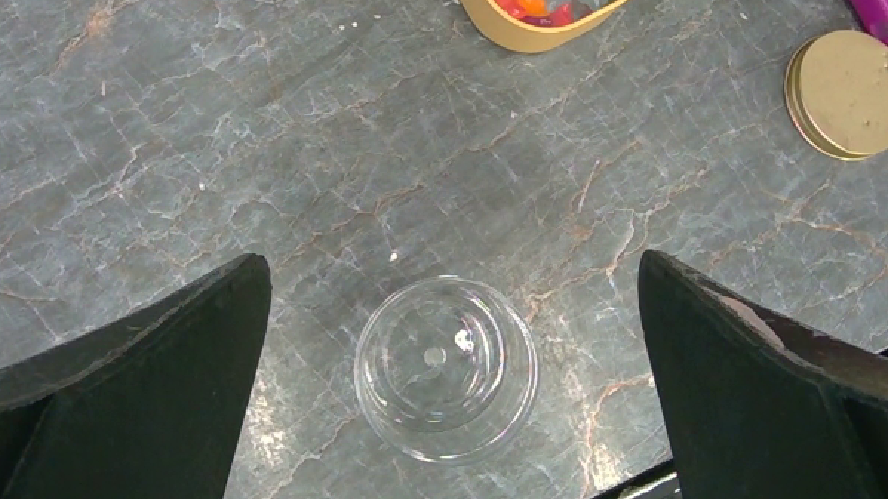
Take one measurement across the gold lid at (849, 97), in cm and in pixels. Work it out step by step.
Physical span ≈ 8.0 cm
Edges: (823, 35), (873, 154)
Apparent span = sqrt((873 - 823)^2 + (154 - 35)^2) = 129 px
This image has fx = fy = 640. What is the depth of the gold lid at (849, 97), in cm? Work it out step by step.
Depth = focal length * physical span / apparent span = 640 * 8.0 / 129 = 39.7 cm
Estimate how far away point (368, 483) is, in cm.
32.5
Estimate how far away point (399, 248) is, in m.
0.346
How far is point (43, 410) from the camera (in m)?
0.068
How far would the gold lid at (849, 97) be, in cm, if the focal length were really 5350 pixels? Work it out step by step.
Depth = focal length * physical span / apparent span = 5350 * 8.0 / 129 = 331.8 cm
